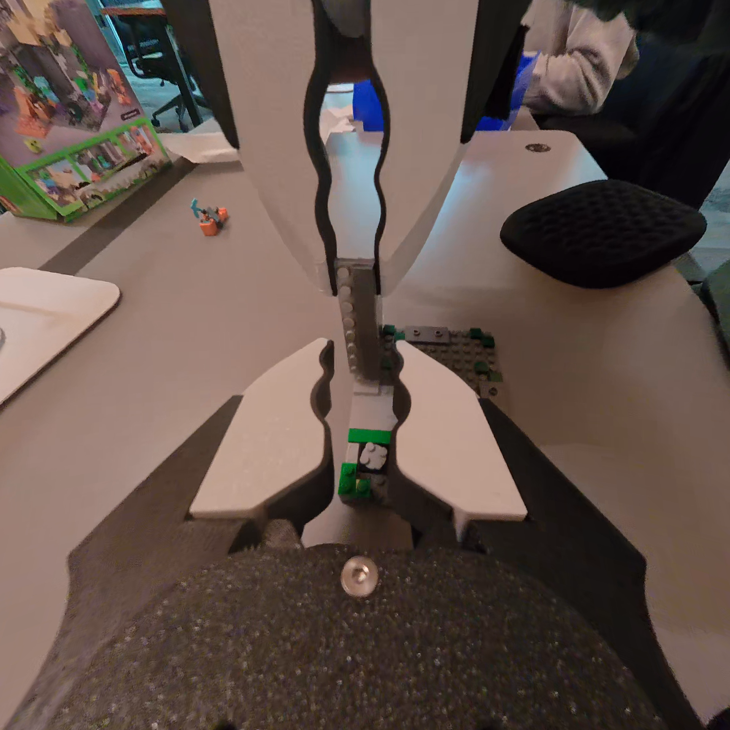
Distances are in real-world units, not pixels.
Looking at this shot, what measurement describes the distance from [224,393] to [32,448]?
0.384 feet

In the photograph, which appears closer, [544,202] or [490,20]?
[490,20]

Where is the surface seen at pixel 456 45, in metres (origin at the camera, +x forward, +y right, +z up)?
(0.078, 0.023, 0.081)

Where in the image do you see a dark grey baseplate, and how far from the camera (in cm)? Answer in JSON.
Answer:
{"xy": [454, 355], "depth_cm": 21.9}

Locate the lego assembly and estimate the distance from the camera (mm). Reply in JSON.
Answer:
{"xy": [365, 462], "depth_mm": 172}

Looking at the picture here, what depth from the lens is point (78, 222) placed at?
1.221ft

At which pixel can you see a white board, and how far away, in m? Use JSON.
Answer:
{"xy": [43, 312], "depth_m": 0.266}

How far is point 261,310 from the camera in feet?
0.86

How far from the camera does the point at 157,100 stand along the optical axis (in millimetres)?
3360

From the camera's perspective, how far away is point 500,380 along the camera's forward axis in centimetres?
20.4

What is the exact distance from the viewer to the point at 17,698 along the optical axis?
0.12m

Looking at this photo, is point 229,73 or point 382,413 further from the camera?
point 382,413

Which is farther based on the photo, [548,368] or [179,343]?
[179,343]

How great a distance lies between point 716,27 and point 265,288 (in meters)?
0.36

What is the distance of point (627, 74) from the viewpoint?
71.0cm

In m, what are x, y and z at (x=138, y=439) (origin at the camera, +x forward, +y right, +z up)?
(0.193, -0.143, -0.047)

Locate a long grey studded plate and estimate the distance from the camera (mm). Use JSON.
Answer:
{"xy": [357, 324], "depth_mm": 132}

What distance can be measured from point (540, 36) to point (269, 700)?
1088mm

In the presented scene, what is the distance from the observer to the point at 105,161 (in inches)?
15.43

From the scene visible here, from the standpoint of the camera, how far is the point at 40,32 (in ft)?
1.05

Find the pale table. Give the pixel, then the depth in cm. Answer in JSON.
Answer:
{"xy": [158, 316], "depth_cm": 26.3}

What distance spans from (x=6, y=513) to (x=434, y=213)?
266 millimetres
